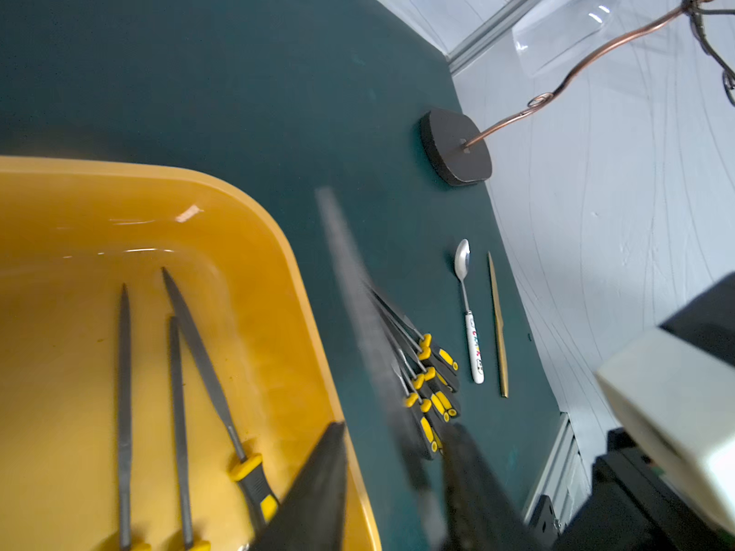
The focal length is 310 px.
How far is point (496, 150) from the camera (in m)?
0.626
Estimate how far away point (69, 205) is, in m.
0.128
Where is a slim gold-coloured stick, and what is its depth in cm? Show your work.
Location: (499, 329)
Opposite edges: (493, 263), (505, 397)
Apparent span = sqrt((505 - 493)^2 + (397 - 263)^2) = 135 px
Physical span: about 20.1 cm
Depth = focal length * physical span / apparent span = 310 * 20.1 / 135 = 46.2 cm
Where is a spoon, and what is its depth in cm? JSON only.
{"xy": [467, 305], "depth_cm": 41.9}
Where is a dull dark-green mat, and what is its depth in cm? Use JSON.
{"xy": [200, 71], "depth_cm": 23.2}
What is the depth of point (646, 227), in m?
0.499
